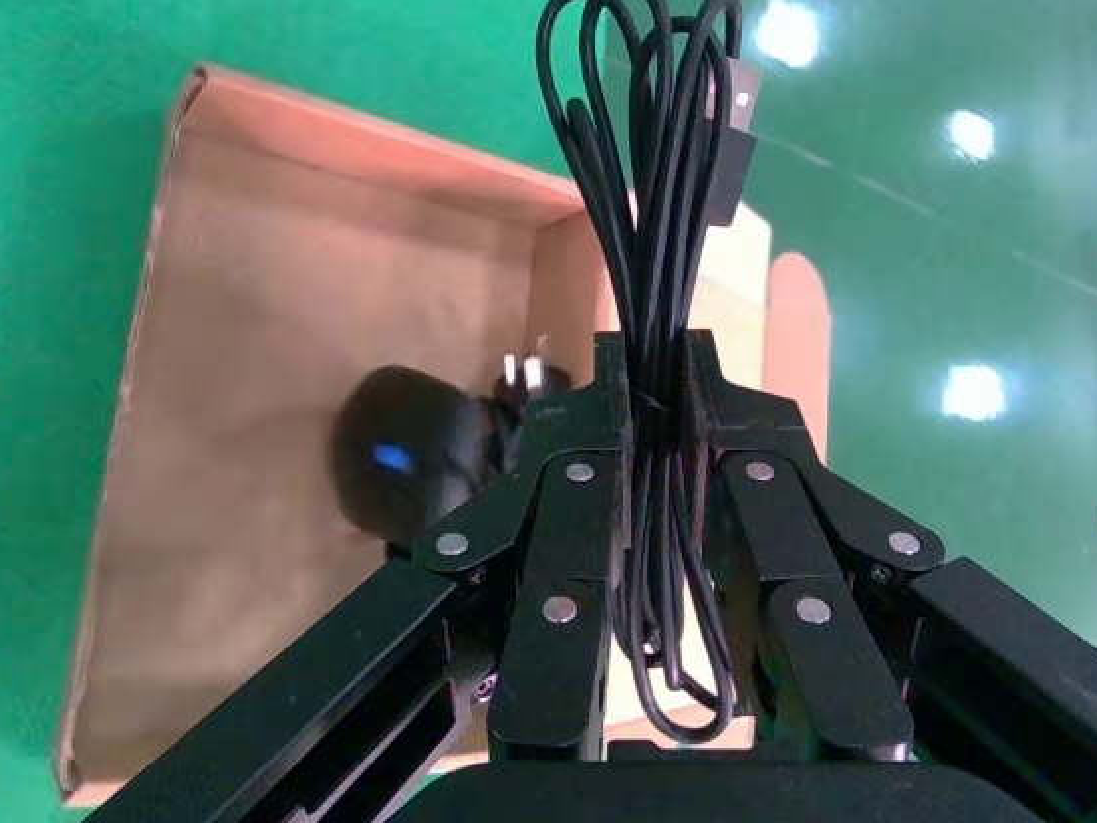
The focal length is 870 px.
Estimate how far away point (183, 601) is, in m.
0.288
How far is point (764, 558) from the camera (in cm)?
9.7
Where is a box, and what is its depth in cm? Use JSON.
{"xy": [362, 246], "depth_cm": 34.1}
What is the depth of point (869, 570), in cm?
9.9
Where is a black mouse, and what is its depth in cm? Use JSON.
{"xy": [409, 441], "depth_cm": 32.7}
